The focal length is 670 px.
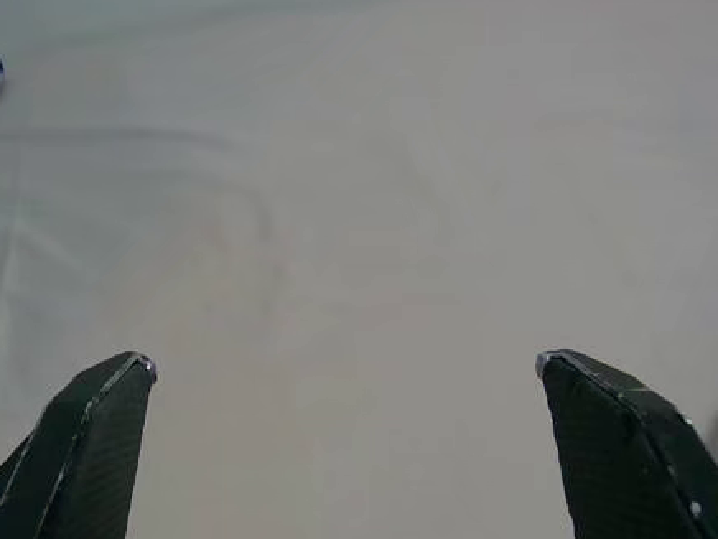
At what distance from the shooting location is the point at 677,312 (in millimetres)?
480

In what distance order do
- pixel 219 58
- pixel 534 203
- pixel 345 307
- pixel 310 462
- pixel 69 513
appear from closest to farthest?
pixel 69 513 → pixel 310 462 → pixel 345 307 → pixel 534 203 → pixel 219 58

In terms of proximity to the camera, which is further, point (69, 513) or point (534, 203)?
point (534, 203)

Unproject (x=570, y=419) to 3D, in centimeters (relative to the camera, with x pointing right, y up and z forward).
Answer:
(3.1, -2.3, 10.2)

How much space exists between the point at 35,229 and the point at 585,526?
61.4cm

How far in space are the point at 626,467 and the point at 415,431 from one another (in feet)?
1.145

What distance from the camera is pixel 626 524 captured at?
0.083 metres

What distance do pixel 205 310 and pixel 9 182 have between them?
308 millimetres

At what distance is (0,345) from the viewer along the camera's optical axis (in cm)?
51.1

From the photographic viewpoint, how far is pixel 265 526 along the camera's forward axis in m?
0.389

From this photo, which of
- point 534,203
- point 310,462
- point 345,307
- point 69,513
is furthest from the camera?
point 534,203

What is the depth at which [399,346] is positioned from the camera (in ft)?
1.545

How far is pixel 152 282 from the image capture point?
0.538m

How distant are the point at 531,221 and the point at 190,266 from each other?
28.1cm

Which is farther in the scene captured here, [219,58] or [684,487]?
[219,58]

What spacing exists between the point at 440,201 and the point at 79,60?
0.511 m

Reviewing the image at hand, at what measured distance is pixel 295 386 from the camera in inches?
18.01

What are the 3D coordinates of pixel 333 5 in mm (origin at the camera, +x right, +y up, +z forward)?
(-35, 338, 872)

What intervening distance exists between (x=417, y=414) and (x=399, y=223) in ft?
0.607

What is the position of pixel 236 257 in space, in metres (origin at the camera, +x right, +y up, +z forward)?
(-0.102, 0.009, 0.547)

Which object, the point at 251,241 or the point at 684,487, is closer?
the point at 684,487

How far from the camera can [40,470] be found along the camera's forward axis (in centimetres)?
7.1

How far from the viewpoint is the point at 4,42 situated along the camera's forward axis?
0.811 m
